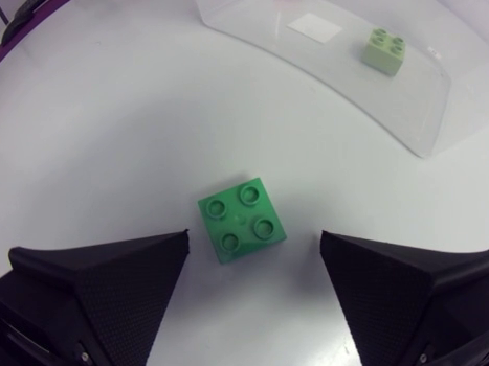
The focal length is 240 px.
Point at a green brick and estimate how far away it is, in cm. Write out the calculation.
Location: (241, 218)
Edge pixels: (208, 233), (273, 207)
Size in pixels = √((273 - 208)² + (233 - 207)²) = 70 px
Real size ≈ 3.1 cm
Distance = focal length · real size / size in pixels = 240 · 3.1 / 70 = 10.6 cm
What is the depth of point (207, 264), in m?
0.11
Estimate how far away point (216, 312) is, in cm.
10.5
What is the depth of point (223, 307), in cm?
10.6
